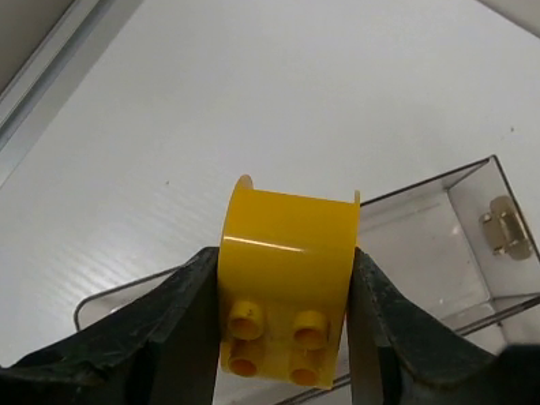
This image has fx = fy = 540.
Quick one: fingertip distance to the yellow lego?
20mm
